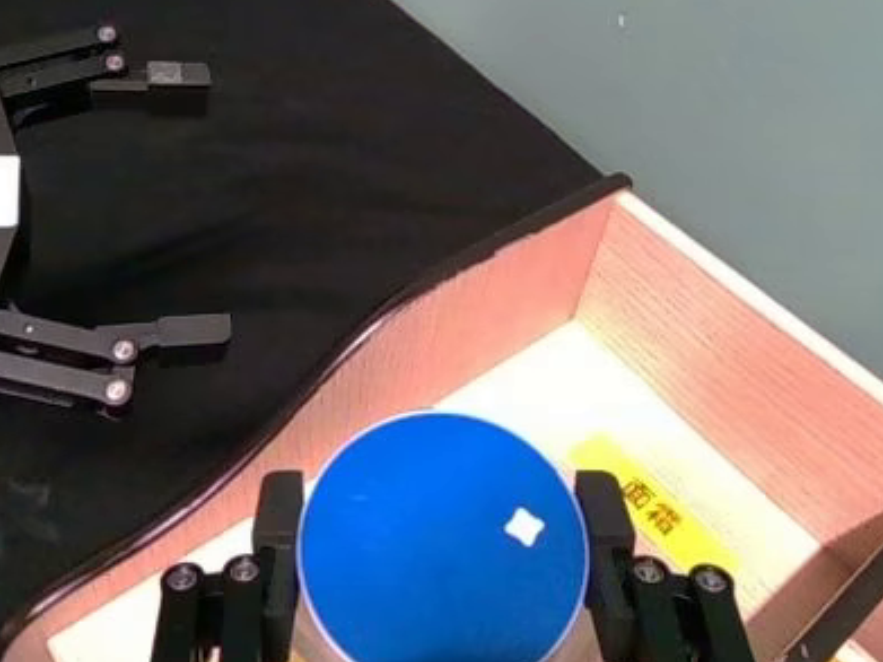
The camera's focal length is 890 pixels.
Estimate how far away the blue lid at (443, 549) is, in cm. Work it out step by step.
Actual size ≈ 4.5 cm
Endpoints: (299, 549), (588, 549)
Size in the image = 588 − 299 = 289 px
Depth = focal length × actual size / size in the image = 890 × 4.5 / 289 = 13.9 cm
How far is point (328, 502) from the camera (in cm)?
14.3
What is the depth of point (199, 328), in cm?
22.5
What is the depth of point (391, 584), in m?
0.134
